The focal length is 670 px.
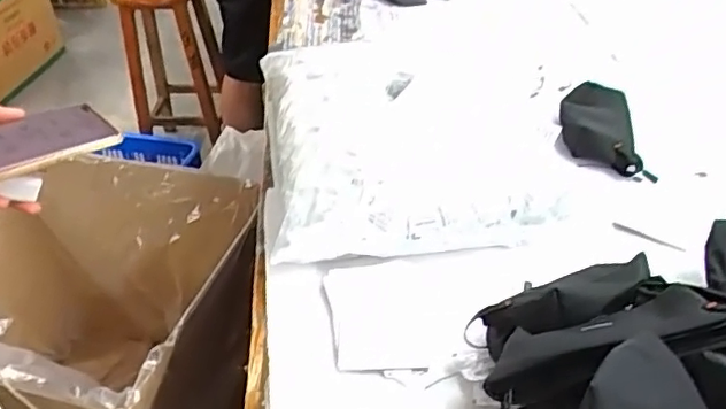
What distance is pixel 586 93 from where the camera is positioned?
107.1 cm

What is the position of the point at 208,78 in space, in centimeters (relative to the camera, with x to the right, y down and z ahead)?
(-56.3, -45.9, 245.0)

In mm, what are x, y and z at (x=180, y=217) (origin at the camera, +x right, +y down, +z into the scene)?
(-345, 25, 1274)

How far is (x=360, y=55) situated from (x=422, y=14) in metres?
0.700

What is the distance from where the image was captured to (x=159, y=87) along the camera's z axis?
8.311 feet

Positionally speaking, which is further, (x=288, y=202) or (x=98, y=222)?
(x=98, y=222)

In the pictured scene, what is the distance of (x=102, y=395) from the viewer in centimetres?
86.3

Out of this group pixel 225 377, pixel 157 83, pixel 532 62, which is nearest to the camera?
pixel 225 377

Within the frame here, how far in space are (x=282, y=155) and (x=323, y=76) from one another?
0.156m

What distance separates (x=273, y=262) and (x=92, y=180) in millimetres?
701

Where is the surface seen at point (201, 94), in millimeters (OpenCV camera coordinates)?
(-617, -419, 2568)

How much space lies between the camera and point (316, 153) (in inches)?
32.97

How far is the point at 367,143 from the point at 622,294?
0.347 m

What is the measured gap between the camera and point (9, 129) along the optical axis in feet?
2.050

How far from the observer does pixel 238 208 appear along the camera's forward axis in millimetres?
1252

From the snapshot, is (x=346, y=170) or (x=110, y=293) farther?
(x=110, y=293)

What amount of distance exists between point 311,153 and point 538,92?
492 mm

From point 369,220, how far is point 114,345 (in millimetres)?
973

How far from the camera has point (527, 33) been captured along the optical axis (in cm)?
141.7

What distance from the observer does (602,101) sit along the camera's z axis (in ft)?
3.462

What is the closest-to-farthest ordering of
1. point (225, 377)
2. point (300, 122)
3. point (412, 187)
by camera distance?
point (412, 187), point (300, 122), point (225, 377)

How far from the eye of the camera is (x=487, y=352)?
664 mm

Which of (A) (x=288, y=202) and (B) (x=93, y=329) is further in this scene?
(B) (x=93, y=329)
